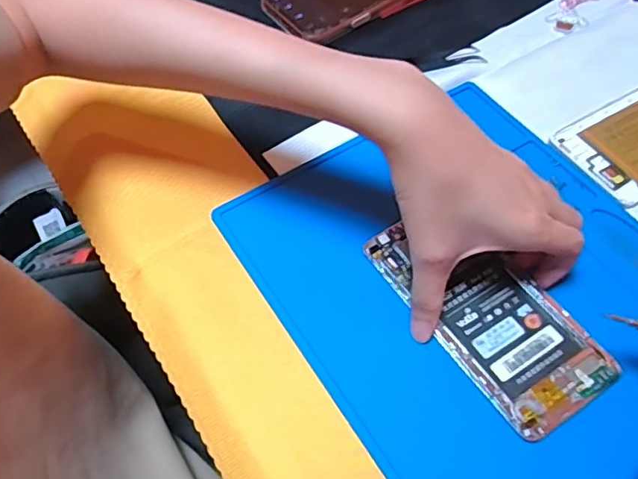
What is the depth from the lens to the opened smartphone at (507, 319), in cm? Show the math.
Opposite edges: (398, 223), (572, 416)
Real size parallel to the image plane ~ 15.2 cm
Size in the image = sqrt((572 - 398)**2 + (416 - 223)**2) = 260 px
Focal length ~ 540 px
Distance = focal length * real size / size in the image = 540 * 15.2 / 260 = 31.6 cm
